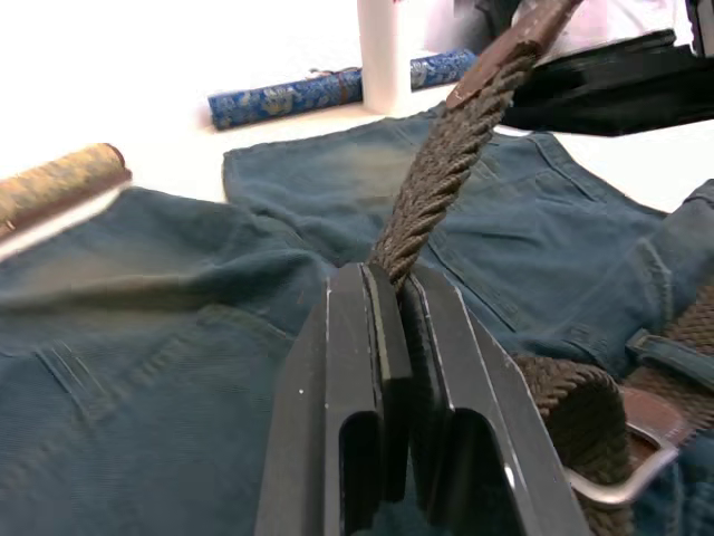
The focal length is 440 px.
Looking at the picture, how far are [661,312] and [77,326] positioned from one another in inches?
13.08

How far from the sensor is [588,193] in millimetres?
353

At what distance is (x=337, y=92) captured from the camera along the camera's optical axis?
588 mm

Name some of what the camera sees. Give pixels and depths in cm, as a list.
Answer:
- free strap (447,144): 9.2 cm

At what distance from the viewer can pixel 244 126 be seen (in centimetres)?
57.0

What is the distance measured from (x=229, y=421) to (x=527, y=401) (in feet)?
0.618

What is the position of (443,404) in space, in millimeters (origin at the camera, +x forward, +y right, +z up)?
(59, 12, -19)

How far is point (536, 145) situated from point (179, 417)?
36.2 centimetres

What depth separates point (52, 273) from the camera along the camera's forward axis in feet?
1.073

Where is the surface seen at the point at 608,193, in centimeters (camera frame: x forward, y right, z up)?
(34.9, 20.4, 5.9)

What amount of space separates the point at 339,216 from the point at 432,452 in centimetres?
29.1

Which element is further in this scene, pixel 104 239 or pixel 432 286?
pixel 104 239

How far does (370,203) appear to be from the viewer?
35.9 centimetres

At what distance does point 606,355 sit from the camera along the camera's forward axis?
0.202 meters

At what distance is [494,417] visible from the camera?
58 millimetres

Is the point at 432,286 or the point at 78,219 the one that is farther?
the point at 78,219

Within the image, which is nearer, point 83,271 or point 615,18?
point 83,271

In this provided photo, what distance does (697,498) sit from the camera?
6.35 inches
